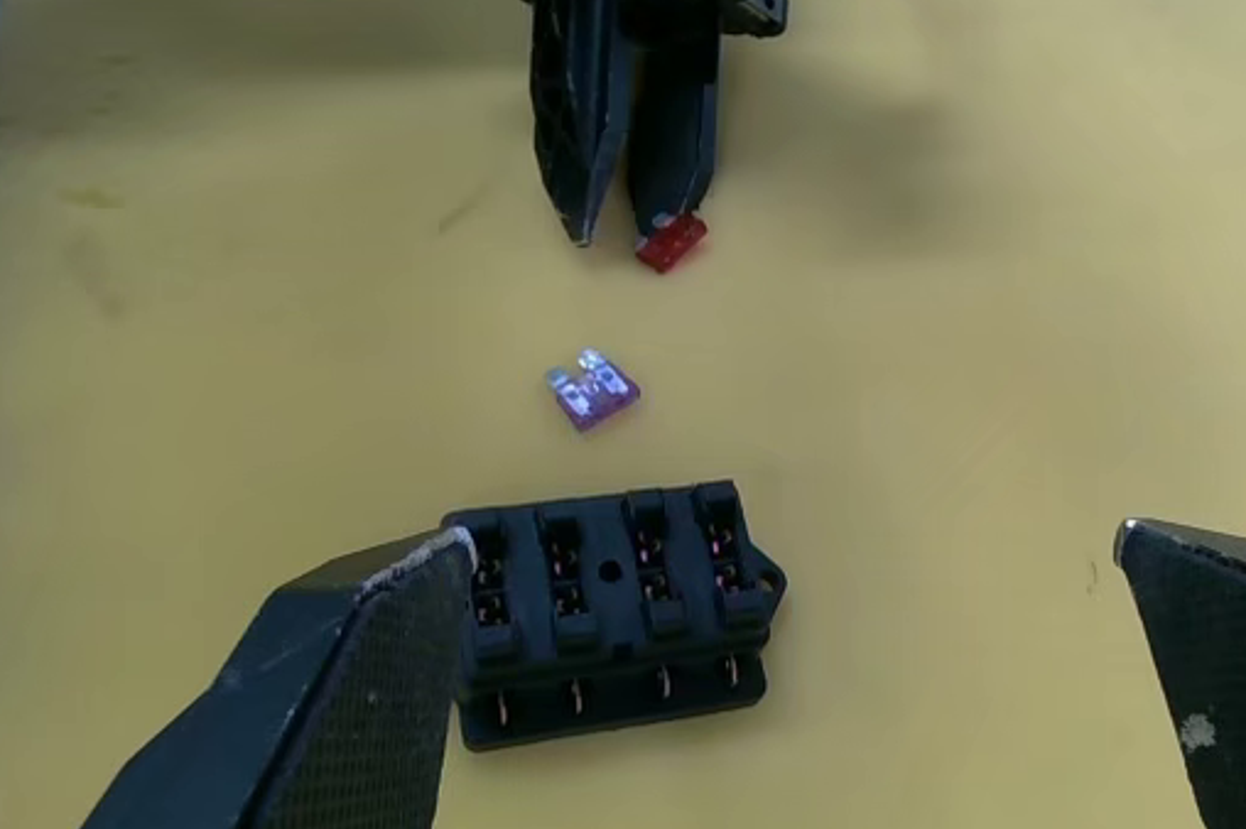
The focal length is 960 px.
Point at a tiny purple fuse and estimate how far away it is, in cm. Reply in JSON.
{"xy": [592, 396], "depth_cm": 23.8}
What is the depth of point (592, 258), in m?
0.26
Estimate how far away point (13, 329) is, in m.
0.22
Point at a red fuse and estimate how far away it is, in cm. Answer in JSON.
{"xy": [678, 236], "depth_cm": 26.4}
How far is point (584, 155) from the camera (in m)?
0.25
